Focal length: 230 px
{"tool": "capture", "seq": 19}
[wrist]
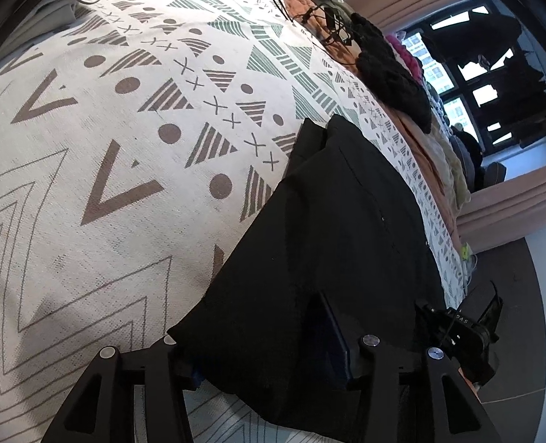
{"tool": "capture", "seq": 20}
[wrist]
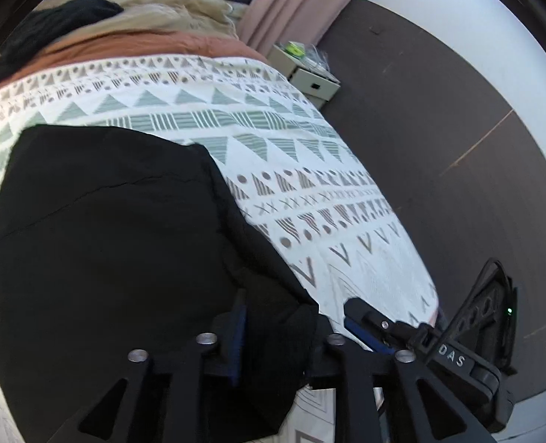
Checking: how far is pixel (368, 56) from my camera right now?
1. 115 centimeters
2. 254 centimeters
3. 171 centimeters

1.

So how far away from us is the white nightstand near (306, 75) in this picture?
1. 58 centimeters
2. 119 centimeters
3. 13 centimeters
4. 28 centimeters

2.

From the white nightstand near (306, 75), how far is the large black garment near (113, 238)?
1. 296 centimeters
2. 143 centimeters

2.

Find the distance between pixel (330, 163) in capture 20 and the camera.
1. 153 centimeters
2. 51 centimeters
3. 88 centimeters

2.

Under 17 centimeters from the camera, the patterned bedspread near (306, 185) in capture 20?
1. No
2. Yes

1.

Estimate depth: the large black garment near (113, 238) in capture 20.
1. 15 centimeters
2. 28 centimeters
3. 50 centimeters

1.

